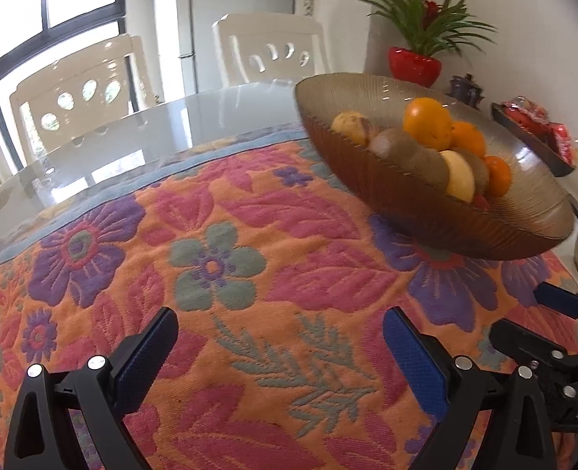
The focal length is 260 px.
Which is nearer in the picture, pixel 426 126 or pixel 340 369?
pixel 340 369

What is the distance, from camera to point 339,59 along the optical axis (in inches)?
26.16

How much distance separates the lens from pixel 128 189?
19.1 cm

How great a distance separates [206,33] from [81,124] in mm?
642

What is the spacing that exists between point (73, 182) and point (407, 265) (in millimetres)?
353

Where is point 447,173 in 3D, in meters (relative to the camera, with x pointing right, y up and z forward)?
(0.104, 0.040, 0.141)

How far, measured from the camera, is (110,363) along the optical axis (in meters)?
0.059

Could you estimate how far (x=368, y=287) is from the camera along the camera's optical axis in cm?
14.4

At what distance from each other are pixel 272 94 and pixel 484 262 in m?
0.413

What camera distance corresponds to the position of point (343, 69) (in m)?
0.674

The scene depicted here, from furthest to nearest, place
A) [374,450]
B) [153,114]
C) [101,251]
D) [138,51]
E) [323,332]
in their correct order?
[138,51], [153,114], [101,251], [323,332], [374,450]

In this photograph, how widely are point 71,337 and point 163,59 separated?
1.401 metres

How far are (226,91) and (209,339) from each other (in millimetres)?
457

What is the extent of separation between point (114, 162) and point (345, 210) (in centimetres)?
26.8

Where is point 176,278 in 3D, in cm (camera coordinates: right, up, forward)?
(-6.7, -2.6, 14.1)

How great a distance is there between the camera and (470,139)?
0.664 feet

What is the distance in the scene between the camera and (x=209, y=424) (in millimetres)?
89

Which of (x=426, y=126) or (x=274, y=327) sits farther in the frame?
(x=426, y=126)

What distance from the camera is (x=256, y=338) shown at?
0.396 ft

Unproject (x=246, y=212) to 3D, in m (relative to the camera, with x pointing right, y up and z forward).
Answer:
(-0.029, 0.016, 0.177)

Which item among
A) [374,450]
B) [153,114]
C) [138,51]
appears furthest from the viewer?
[138,51]

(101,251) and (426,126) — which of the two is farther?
(426,126)

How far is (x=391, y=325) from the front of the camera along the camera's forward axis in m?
0.101
